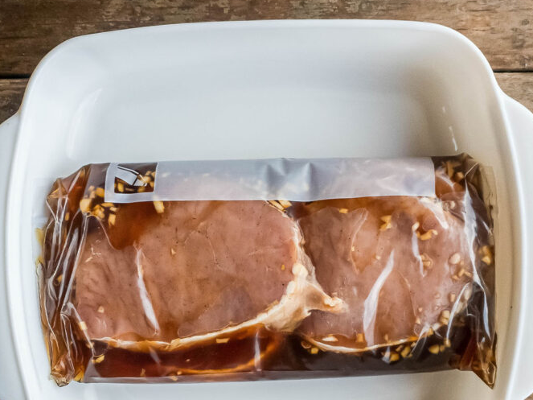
<question>will need to grip the plastic zip-top bag near (267,270), how wide is it
Answer in a sentence.</question>
<answer>The plastic zip-top bag near (267,270) is approximately 10.4 centimeters in width.</answer>
<question>What's the real length of the plastic zip-top bag near (267,270), longest dimension? Answer in a sentence.</question>
<answer>End to end, the plastic zip-top bag near (267,270) spans about 22.0 centimeters.</answer>
<question>i wonder if the marinating pork loin near (194,275) is wider than 4 centimeters</question>
<answer>Yes.</answer>
<question>Where along the depth axis is the white ceramic baking dish near (248,123), counting from the camera? Answer in a sentence.</question>
<answer>The range from the camera to the white ceramic baking dish near (248,123) is 38.3 centimeters.</answer>
